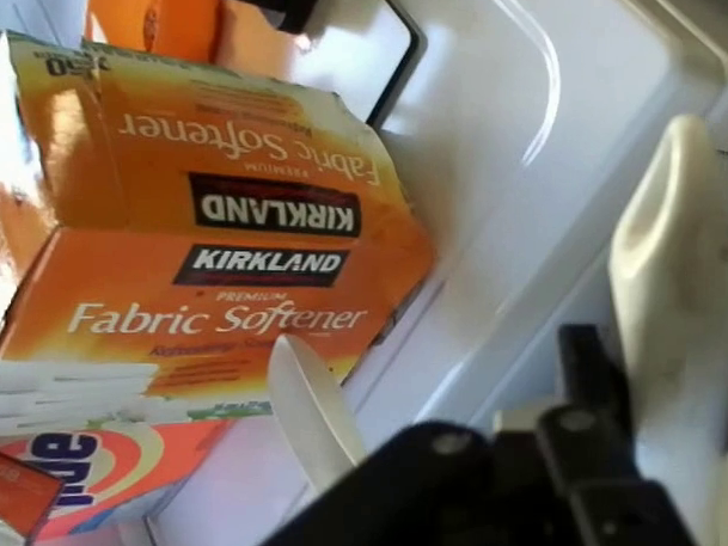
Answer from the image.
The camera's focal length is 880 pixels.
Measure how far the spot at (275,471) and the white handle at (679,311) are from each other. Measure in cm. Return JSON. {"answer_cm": 44.7}
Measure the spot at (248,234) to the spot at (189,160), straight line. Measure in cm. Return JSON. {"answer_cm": 3.6}
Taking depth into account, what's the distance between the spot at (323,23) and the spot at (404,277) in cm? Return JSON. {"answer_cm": 18.0}
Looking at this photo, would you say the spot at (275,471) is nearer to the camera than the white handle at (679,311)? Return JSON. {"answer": false}
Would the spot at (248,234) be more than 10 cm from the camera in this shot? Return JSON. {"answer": true}
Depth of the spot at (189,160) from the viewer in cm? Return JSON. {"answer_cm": 36.3}
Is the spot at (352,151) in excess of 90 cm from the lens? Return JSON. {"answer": false}
